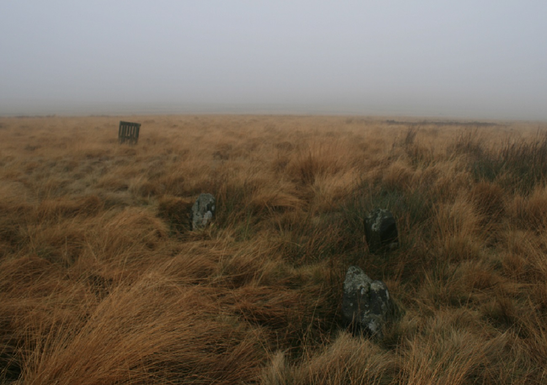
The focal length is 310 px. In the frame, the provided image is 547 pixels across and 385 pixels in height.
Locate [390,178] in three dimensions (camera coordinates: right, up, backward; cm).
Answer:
(160, 19, -424)

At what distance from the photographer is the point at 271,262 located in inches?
88.7

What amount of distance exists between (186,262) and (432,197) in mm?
2625

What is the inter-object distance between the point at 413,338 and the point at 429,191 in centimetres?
232

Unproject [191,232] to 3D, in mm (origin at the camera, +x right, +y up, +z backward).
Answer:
(-753, -362, -2842)

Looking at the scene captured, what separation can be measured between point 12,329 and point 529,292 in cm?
286

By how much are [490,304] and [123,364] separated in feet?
6.35

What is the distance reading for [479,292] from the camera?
197cm

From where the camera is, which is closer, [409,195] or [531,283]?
[531,283]

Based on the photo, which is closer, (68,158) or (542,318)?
(542,318)

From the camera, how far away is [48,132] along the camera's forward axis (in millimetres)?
12938

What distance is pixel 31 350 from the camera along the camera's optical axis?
1406 mm

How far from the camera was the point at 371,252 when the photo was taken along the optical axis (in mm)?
2451

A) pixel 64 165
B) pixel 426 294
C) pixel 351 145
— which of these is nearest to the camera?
pixel 426 294

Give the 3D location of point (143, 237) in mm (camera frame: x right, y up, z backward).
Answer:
(-1107, -387, -2646)

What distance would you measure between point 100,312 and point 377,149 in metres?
6.85

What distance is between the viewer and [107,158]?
7.01 m

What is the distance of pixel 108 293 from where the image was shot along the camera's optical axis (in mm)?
1896

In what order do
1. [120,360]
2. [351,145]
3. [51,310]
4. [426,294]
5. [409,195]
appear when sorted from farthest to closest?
1. [351,145]
2. [409,195]
3. [426,294]
4. [51,310]
5. [120,360]

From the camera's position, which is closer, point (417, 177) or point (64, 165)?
point (417, 177)

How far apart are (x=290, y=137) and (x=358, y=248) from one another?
320 inches

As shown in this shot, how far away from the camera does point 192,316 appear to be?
1.58m

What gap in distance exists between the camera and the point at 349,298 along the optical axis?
5.64 ft
